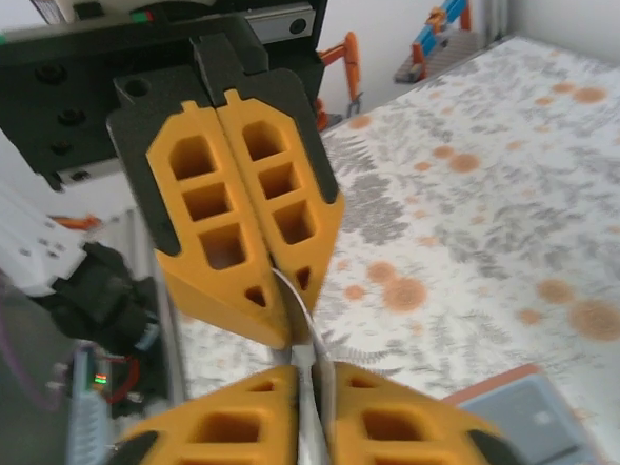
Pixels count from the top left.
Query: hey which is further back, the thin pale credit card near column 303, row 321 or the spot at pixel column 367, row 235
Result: spot at pixel column 367, row 235
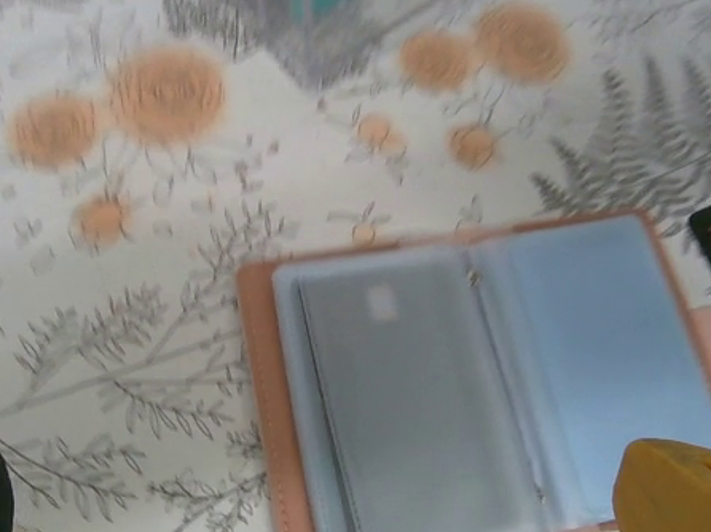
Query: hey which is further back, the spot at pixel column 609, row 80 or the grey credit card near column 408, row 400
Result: spot at pixel column 609, row 80
